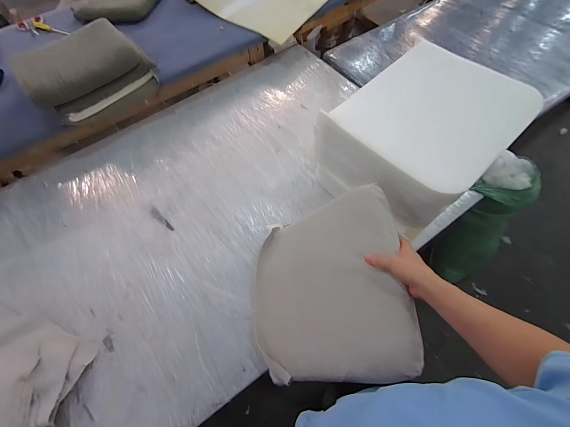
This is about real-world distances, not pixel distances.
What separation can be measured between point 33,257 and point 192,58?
3.756 feet

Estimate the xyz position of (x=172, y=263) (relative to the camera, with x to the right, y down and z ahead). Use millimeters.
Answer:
(-391, 174, 931)

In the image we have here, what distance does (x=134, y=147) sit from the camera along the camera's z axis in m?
1.180

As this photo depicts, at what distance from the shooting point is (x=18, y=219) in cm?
105.0

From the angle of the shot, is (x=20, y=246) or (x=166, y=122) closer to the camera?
(x=20, y=246)

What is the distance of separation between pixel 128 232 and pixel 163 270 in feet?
0.724

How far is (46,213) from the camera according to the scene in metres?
1.075

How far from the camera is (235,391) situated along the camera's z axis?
0.761 m

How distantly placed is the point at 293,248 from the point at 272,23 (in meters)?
1.249

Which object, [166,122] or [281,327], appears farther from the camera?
[166,122]

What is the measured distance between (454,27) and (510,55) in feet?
1.065

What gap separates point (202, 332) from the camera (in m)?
0.820

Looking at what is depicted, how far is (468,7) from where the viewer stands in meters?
1.462

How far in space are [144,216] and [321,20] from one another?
1358mm

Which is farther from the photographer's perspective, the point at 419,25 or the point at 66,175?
the point at 419,25

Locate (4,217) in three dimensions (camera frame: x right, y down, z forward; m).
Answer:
(-1.091, 0.014, 1.044)

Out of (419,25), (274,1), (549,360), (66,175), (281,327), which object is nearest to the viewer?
(549,360)

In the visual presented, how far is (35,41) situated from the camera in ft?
4.602

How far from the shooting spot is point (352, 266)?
646mm

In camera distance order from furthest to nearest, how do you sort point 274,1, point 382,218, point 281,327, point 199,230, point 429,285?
point 274,1
point 199,230
point 281,327
point 382,218
point 429,285

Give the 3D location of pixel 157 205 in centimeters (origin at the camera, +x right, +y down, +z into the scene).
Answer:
(-49.6, -2.9, 104.6)

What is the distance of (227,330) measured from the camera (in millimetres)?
818

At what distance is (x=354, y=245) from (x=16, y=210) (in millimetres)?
1306
